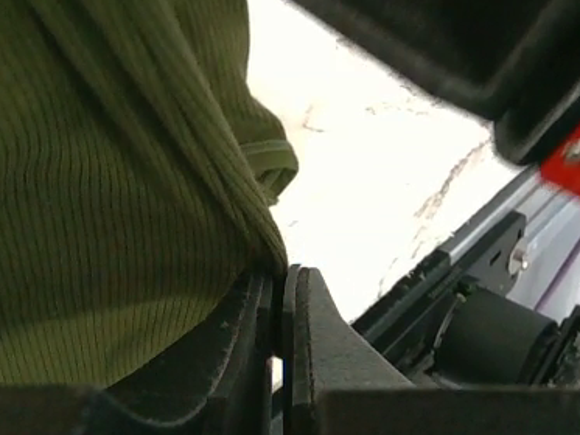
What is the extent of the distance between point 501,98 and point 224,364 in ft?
0.168

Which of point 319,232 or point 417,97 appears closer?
point 319,232

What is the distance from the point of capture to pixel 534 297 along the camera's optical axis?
549 millimetres

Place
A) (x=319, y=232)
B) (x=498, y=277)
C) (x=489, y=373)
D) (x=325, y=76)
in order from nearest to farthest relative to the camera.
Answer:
1. (x=325, y=76)
2. (x=319, y=232)
3. (x=489, y=373)
4. (x=498, y=277)

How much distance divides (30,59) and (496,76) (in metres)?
0.122

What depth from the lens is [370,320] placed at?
1.081 ft

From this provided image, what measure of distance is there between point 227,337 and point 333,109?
157mm

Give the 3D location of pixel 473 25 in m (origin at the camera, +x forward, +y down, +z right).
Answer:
(0.062, -0.020, 0.019)

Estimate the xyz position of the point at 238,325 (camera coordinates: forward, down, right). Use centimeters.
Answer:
(10.1, 1.8, -0.8)

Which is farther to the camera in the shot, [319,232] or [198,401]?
[319,232]

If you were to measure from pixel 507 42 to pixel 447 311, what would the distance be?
1.068 feet

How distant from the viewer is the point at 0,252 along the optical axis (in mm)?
158

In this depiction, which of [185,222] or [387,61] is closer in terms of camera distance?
[387,61]

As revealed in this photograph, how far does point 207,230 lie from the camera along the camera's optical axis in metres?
0.165

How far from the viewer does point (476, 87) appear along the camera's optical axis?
6.1 cm

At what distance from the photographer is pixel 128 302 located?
0.560ft

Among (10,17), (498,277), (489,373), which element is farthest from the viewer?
(498,277)

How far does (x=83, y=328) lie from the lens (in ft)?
0.552

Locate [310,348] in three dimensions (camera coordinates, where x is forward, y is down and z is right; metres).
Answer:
(0.091, 0.019, 0.003)

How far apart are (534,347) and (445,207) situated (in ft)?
0.305

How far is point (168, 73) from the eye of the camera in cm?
14.7

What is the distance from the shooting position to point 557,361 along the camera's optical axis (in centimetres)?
33.4

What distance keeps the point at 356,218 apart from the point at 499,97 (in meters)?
0.220
